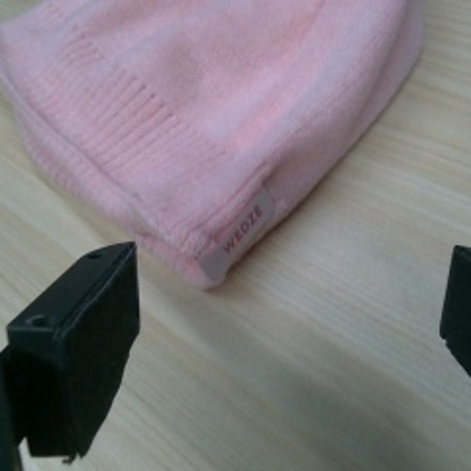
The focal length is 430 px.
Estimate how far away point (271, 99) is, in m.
0.177
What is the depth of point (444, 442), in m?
0.123
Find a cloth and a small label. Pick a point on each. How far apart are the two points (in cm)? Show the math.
Cloth: at (195, 103), depth ≈ 18.7 cm
Small label: at (216, 260), depth ≈ 14.8 cm
Offset in the image plane ≈ 6.8 cm
Depth offset = 18.7 - 14.8 = 3.9 cm
Total distance = √(offset in the image plane² + depth offset²) = √(6.8² + 3.9²) = 7.8 cm
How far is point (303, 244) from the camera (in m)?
0.159
